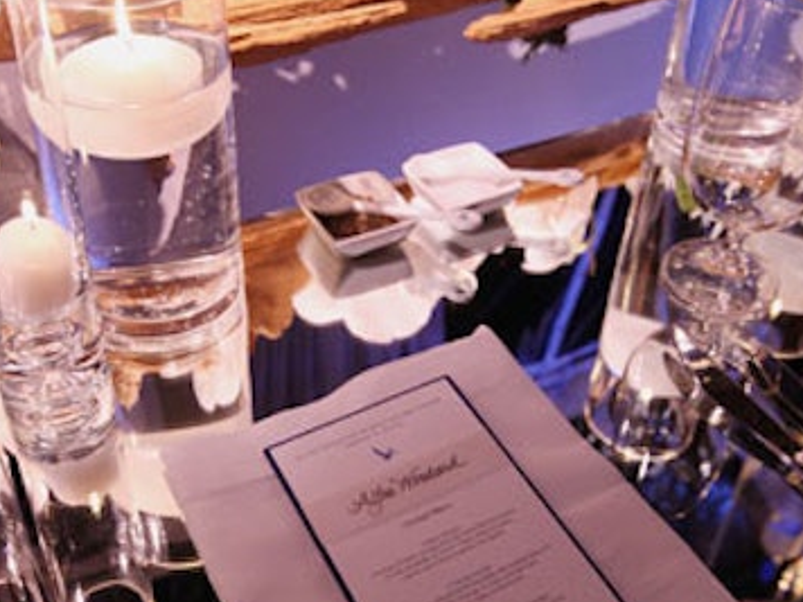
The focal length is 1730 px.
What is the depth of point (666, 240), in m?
0.931
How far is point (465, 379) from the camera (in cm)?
78.8
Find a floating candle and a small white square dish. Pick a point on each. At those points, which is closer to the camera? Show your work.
Floating candle: at (138, 95), depth ~ 77.9 cm
Small white square dish: at (463, 179), depth ~ 93.7 cm
Comparison: 77.9 < 93.7
Answer: floating candle
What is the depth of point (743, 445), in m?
0.799
